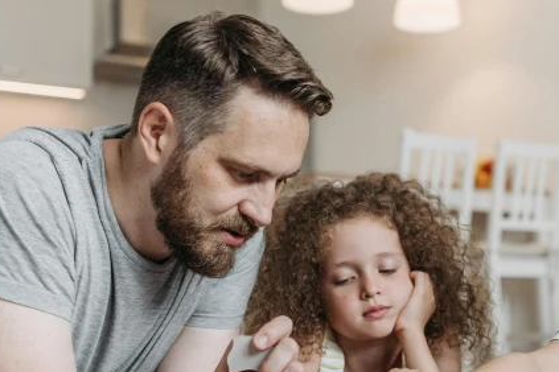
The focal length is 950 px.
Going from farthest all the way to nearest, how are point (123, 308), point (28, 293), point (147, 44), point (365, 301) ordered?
point (147, 44), point (365, 301), point (123, 308), point (28, 293)

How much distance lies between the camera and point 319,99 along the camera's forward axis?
1213 millimetres

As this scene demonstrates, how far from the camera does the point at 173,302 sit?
4.39 ft

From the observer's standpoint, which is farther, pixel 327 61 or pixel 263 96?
pixel 327 61

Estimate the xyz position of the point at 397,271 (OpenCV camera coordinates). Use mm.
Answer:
(204, 148, 1638)

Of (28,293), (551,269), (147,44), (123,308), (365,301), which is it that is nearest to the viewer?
(28,293)

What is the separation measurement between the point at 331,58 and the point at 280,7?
81 centimetres

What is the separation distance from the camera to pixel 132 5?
20.0ft

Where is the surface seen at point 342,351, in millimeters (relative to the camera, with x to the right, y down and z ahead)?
(114, 299, 1699)

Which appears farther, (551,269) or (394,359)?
(551,269)

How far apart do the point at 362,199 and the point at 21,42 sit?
4.65 m

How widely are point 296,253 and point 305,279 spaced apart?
0.16ft

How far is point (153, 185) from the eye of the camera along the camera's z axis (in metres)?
1.21

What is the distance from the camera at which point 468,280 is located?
184 centimetres

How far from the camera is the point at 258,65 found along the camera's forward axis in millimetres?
1174

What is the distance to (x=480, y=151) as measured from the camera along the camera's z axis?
4842 millimetres

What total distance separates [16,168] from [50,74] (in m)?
5.04

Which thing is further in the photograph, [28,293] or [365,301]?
[365,301]

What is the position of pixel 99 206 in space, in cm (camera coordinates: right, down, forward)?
(-23, 3, 123)

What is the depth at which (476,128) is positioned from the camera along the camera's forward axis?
4916 millimetres

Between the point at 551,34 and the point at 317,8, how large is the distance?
3.89ft

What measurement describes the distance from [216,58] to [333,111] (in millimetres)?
4847

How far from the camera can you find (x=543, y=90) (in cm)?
450
